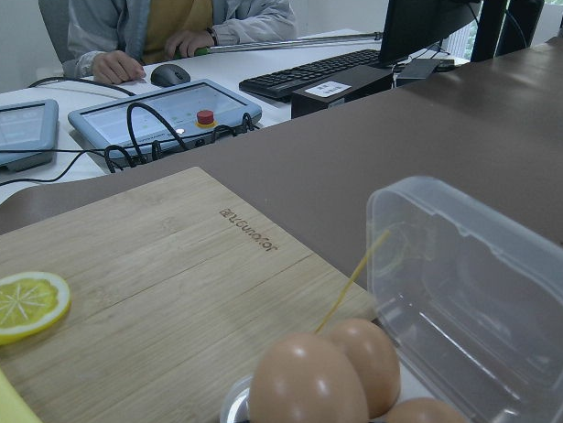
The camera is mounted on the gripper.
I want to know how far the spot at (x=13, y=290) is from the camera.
Approx. 27.9 cm
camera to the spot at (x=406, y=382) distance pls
Approx. 21.9 cm
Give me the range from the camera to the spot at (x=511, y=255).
Approx. 17.1 cm
